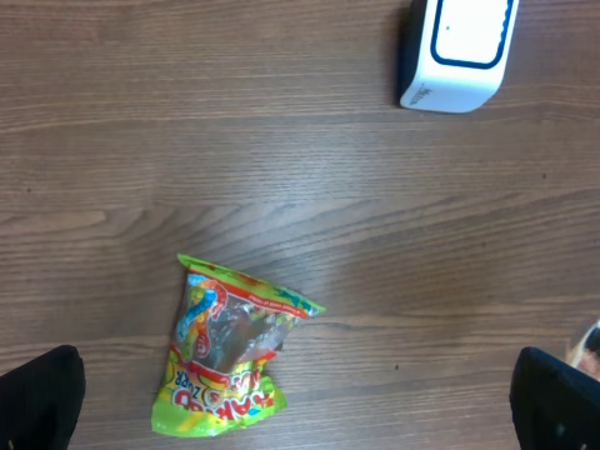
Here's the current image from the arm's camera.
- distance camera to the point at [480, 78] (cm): 39
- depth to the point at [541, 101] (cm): 47
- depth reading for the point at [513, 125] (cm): 46
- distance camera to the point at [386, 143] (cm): 44
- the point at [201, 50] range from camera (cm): 42
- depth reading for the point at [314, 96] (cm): 43
